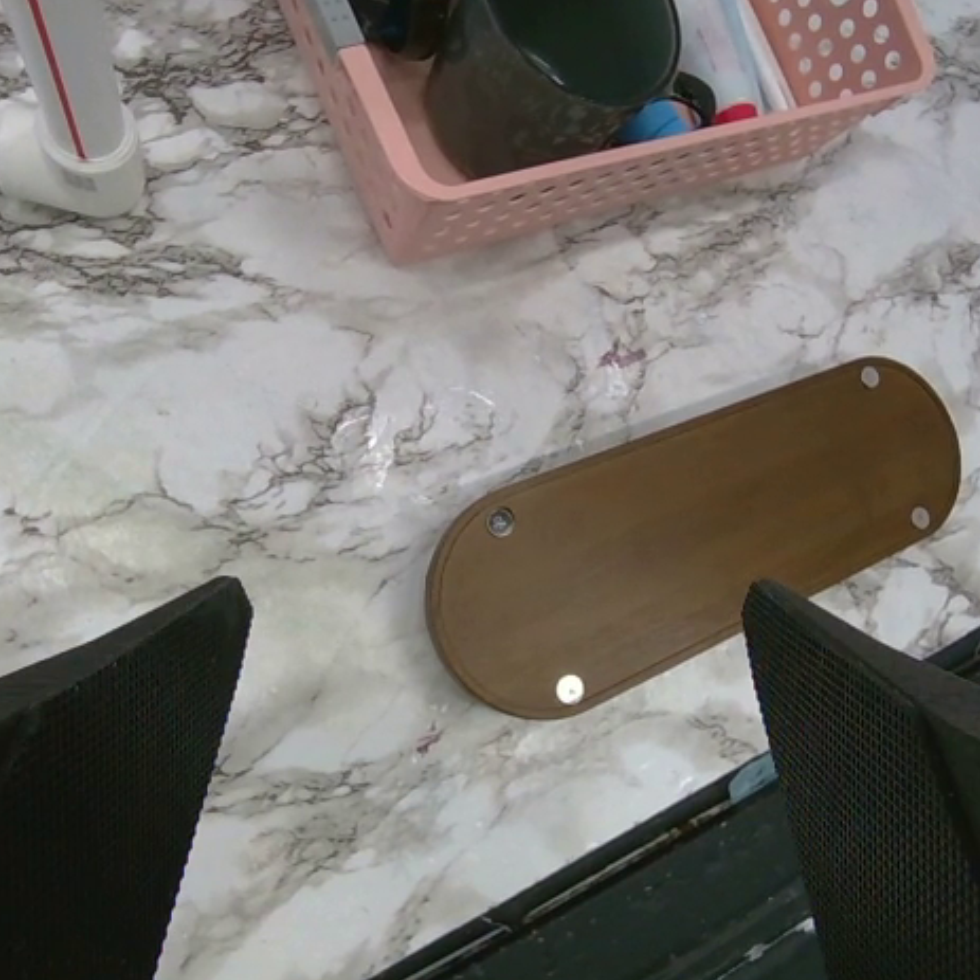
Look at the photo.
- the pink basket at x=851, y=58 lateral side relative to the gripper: Right
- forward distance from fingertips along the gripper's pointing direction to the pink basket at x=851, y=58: 37.9 cm
